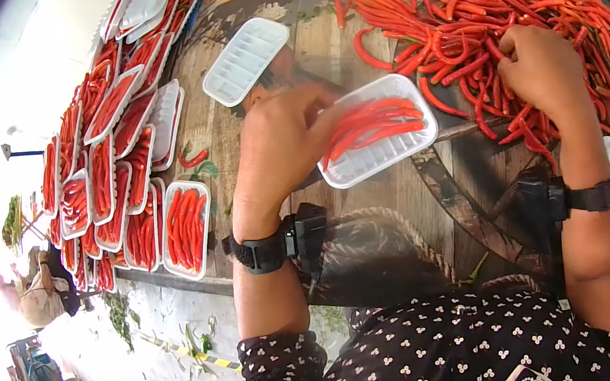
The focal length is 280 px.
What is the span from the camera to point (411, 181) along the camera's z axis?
0.294 m

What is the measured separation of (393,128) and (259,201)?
0.544 ft

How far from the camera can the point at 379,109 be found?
0.988 ft

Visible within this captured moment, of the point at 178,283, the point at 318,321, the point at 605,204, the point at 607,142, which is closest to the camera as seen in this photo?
the point at 605,204

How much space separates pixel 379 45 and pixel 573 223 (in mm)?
302

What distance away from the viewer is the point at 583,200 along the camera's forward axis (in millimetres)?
156

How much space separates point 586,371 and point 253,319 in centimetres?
30.6

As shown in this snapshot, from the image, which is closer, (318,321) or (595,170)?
(595,170)

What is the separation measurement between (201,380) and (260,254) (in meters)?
1.488

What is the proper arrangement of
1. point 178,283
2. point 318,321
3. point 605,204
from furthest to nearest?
point 318,321 → point 178,283 → point 605,204

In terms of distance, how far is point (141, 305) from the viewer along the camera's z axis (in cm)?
137.6

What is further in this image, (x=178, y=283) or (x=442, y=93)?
(x=178, y=283)

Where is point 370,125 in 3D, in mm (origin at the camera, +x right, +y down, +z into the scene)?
(70, -73, 303)

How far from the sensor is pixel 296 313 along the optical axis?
296mm

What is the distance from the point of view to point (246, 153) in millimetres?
245

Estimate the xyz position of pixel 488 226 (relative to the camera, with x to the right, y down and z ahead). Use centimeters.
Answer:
(19.9, 3.5, 26.0)

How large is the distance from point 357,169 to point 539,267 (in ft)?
0.807

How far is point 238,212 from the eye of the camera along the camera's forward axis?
0.808 ft

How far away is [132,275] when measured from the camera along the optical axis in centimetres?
47.1

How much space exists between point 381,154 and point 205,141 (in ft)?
0.831

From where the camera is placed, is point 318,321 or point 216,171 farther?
point 318,321

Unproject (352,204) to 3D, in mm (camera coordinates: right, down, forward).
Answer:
(53, 15, 315)

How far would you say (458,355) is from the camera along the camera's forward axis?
6.13 inches
